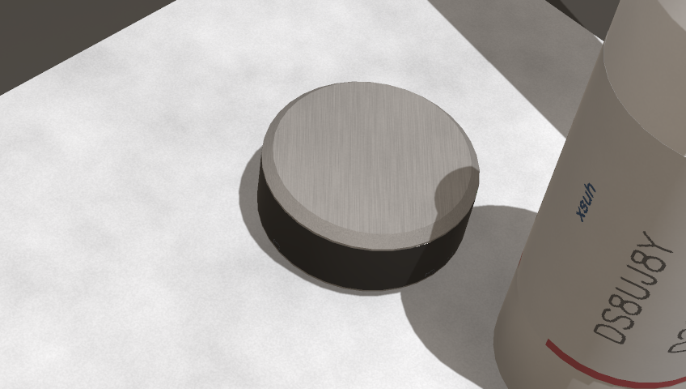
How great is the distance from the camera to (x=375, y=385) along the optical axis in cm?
44.9

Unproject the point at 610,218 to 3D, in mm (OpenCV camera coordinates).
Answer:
(79, 7, 364)

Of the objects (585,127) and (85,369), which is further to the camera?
(85,369)

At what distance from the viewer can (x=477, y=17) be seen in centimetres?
58.2

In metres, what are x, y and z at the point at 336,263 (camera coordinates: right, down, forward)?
(-0.002, 0.026, 0.459)

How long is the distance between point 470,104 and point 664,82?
22.5 cm

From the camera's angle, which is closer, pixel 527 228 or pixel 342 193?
pixel 342 193

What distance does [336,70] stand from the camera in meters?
0.55

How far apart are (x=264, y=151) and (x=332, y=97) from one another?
0.127ft

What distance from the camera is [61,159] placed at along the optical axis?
0.50m

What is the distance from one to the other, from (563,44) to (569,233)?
211 millimetres

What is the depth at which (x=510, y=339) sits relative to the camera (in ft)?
1.46

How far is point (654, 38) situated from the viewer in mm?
320

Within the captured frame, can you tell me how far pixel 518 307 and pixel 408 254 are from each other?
47 mm

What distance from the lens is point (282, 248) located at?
47.3 cm

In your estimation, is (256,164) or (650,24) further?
(256,164)

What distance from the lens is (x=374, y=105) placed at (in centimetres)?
48.9

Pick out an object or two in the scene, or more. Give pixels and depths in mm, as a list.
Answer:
- can [366,185]: 463 mm
